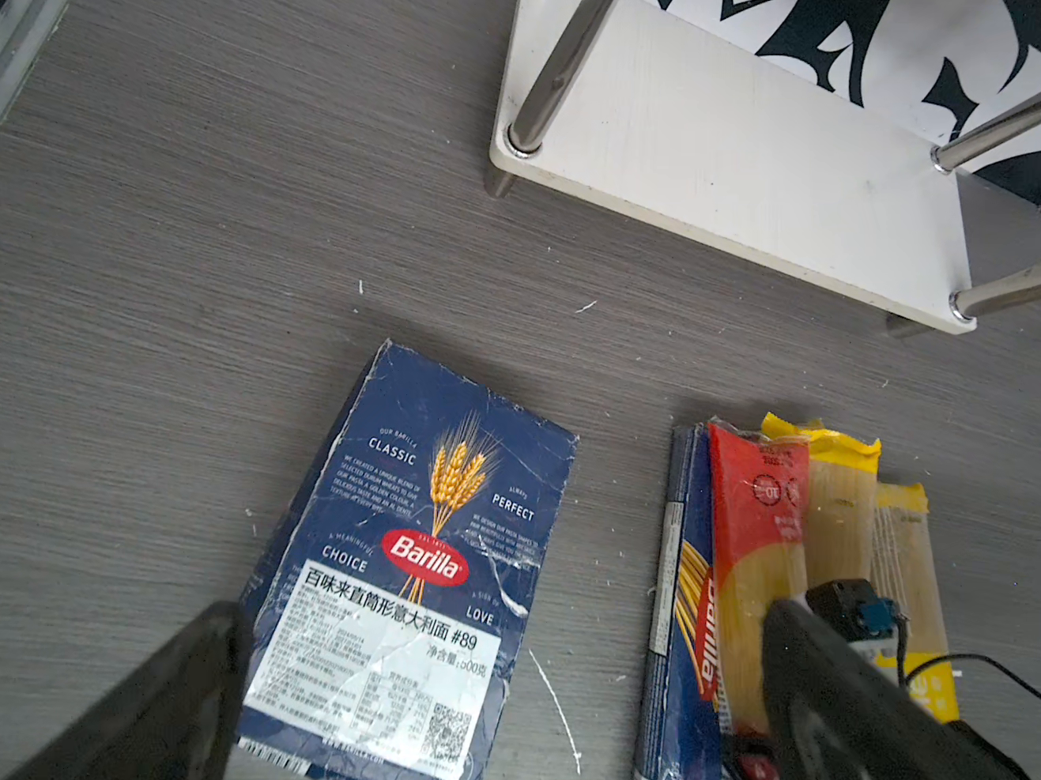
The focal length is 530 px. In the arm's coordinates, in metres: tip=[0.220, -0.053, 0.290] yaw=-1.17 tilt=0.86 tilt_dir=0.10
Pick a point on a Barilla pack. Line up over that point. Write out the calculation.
Barilla pack: at (386, 597)
Where the gripper would land: (369, 570)
Error right in the image ≈ 0.010 m
Error up in the image ≈ -0.013 m
Image right, in the arm's axes = (cos(yaw), sin(yaw)) = (cos(-1.17), sin(-1.17)) = (0.390, -0.921)
Image up, in the arm's axes = (-sin(yaw), cos(yaw)) = (0.921, 0.390)
Move = error right × image right + error up × image up = 0.010 × (0.390, -0.921) + (-0.013) × (0.921, 0.390) = (-0.008, -0.014) m
Target = tip + move = (0.220, -0.053) + (-0.008, -0.014) = (0.212, -0.067) m
Distance to move = √((-0.008)² + (-0.014)²) = 0.016 m
Lined up to begin with (within 0.02 m)? 0.016 < 0.02, so yes
